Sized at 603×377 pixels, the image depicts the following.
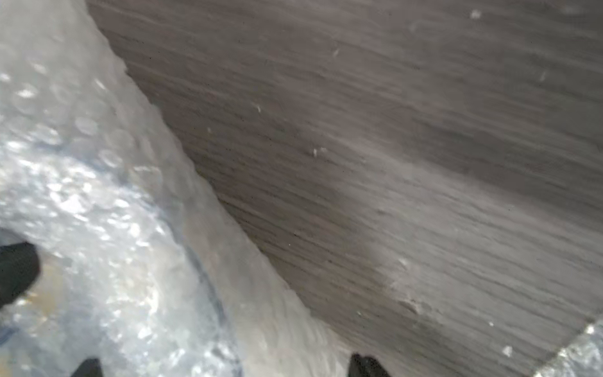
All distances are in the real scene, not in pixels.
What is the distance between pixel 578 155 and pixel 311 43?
79mm

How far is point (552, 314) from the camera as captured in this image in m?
0.144

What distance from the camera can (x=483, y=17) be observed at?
0.123m

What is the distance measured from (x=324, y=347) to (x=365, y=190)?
5.8 cm

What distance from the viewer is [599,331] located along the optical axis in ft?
0.466

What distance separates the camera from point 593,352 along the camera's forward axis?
14.4 centimetres

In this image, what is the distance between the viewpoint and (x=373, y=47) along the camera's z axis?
13.2cm

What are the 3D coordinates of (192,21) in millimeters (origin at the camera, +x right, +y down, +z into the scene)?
(-39, -55, 144)

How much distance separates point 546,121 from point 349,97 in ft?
0.175

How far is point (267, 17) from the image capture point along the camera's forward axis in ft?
0.449

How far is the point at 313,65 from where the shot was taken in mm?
138

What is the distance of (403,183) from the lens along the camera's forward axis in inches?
5.65

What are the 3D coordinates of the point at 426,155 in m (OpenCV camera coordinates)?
(0.037, -0.010, 0.139)

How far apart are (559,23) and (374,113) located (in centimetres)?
5.2

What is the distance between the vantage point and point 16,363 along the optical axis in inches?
5.81

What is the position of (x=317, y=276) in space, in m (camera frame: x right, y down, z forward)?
(0.004, 0.028, 0.163)

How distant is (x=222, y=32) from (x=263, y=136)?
0.121 feet

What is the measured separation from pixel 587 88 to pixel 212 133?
11.3cm
